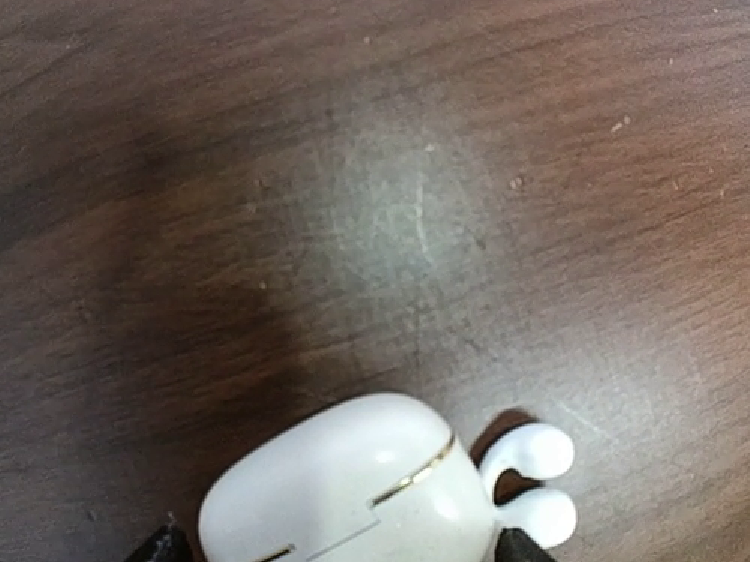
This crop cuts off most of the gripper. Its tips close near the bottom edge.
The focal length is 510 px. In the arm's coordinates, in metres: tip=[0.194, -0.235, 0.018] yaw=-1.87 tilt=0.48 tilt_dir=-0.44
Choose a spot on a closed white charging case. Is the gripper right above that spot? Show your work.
Closed white charging case: pixel (347, 520)
Spot straight below the gripper: (342, 557)
Gap right in the picture ≈ 0.000 m
Gap up in the picture ≈ 0.014 m
Picture right, in the arm's axes = (cos(yaw), sin(yaw)) = (cos(-1.87), sin(-1.87)) = (-0.295, -0.956)
Picture up, in the arm's axes = (-sin(yaw), cos(yaw)) = (0.956, -0.295)
Move = gap right × picture right + gap up × picture up = 0.000 × (-0.295, -0.956) + 0.014 × (0.956, -0.295) = (0.013, -0.004) m
Target = tip + move = (0.194, -0.235) + (0.013, -0.004) = (0.207, -0.239) m
Distance to move = √(0.013² + (-0.004)²) = 0.014 m
Lined up (within 0.02 m)? 0.014 < 0.02, so yes
